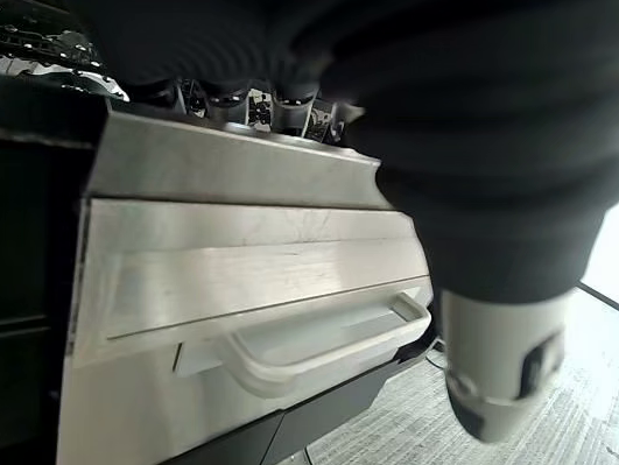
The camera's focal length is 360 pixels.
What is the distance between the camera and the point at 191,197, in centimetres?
About 9.2 centimetres
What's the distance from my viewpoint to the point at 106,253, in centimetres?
About 8.9 centimetres
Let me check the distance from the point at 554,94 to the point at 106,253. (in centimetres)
About 9.8 centimetres
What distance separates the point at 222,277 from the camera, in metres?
About 0.127 metres
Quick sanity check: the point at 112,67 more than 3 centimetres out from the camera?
Yes
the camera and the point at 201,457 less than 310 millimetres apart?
Yes
